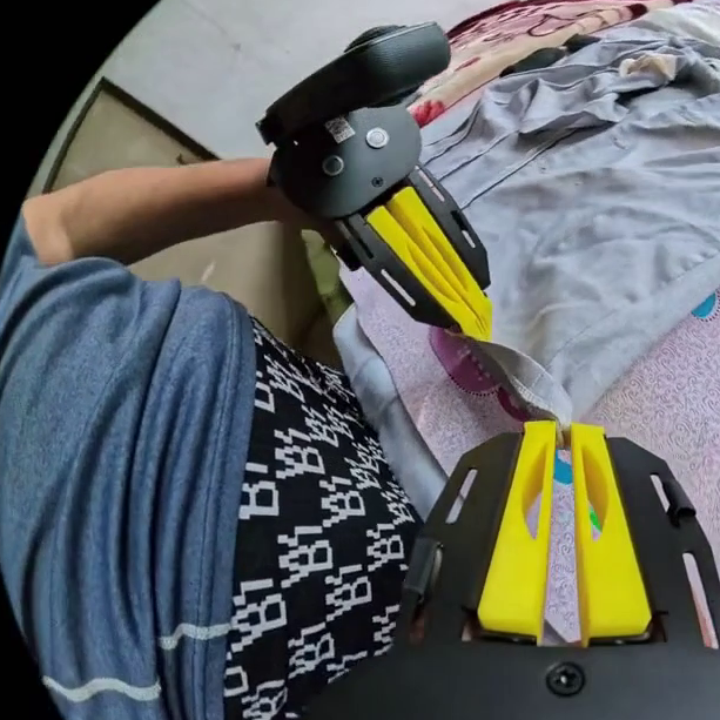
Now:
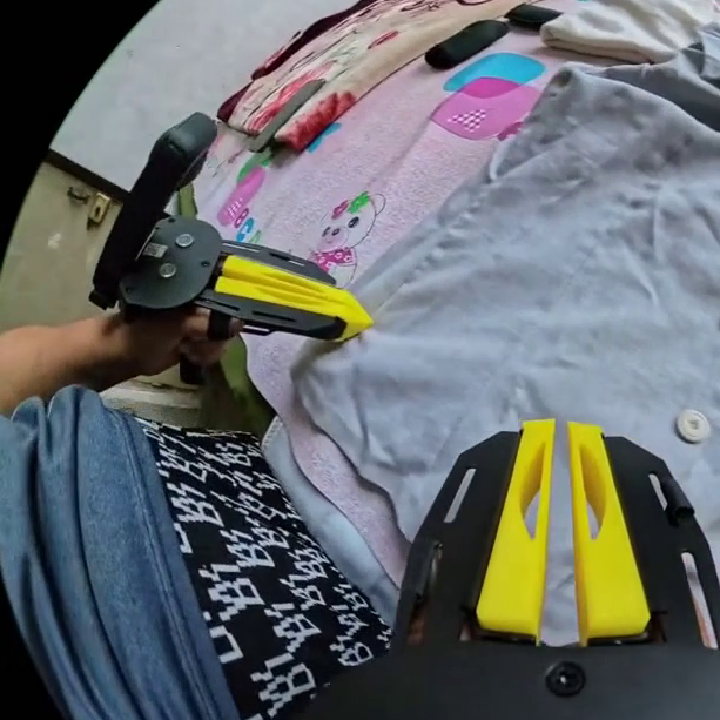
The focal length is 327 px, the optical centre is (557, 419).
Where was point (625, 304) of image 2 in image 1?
[610, 206]
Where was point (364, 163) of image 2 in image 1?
[445, 150]
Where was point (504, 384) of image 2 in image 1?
[515, 256]
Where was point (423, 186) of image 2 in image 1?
[485, 160]
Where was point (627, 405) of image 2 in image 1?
[602, 261]
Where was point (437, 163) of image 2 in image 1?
[496, 147]
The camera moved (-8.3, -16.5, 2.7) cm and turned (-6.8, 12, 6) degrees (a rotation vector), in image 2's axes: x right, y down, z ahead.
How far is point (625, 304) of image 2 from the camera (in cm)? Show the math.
In image 1: (610, 206)
Lens distortion: too large to triangulate
Depth ~ 24.3 cm
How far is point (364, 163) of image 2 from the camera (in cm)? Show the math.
In image 1: (445, 150)
Lens distortion: too large to triangulate
Depth ~ 31.6 cm
